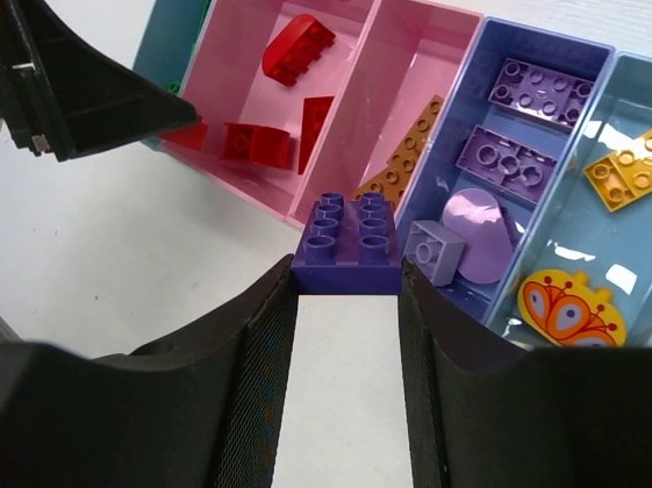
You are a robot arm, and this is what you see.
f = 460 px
**Jaw opening for the red lego brick at (299, 45)?**
3.3 cm

